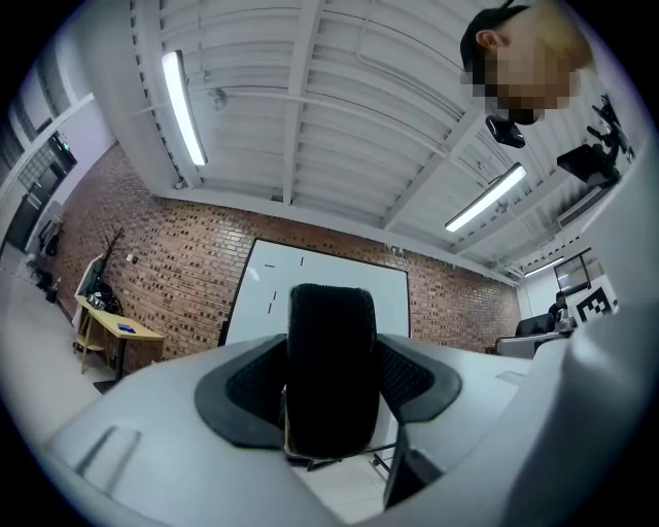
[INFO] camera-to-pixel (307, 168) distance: 1.78m
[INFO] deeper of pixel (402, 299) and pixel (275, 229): Pixel (275, 229)
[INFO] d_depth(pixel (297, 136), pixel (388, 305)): 0.25m
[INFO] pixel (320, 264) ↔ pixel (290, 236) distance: 1.01m
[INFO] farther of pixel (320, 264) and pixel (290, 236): Pixel (290, 236)
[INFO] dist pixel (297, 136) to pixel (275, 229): 1.10m
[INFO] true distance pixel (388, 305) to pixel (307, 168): 1.80m
